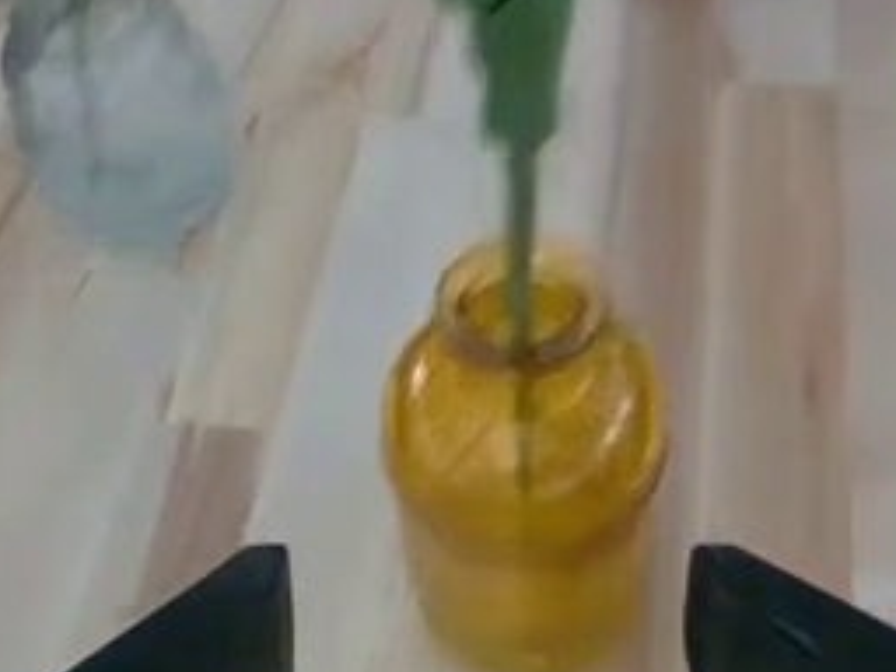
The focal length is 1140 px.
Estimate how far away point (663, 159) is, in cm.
41.3
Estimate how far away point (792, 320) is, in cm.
36.6
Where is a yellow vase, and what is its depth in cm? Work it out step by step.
Location: (526, 442)
Edges: (386, 440), (655, 483)
Apparent size = sqrt((655 - 386)**2 + (483 - 440)**2) = 272 px
Real size ~ 5.9 cm
Distance from the camera = focal length * real size / apparent size = 1140 * 5.9 / 272 = 24.7 cm
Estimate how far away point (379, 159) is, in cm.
42.9
